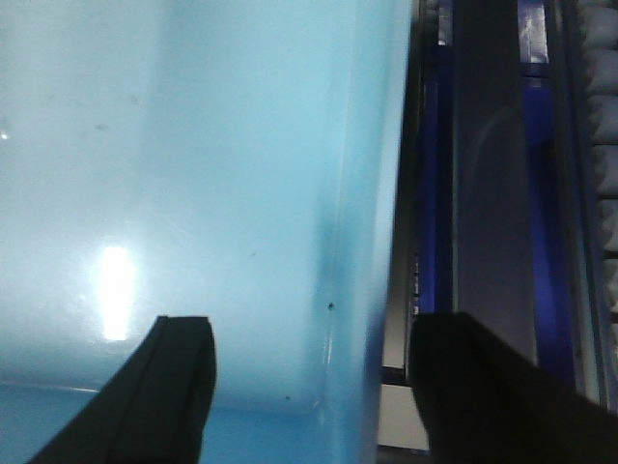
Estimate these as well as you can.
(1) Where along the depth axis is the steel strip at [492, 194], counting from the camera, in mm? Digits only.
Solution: 260
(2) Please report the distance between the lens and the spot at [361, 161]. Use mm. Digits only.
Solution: 197
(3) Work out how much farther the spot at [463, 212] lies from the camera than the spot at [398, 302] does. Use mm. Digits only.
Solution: 36
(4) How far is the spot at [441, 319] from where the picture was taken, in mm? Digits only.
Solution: 102
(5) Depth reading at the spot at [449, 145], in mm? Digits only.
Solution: 267
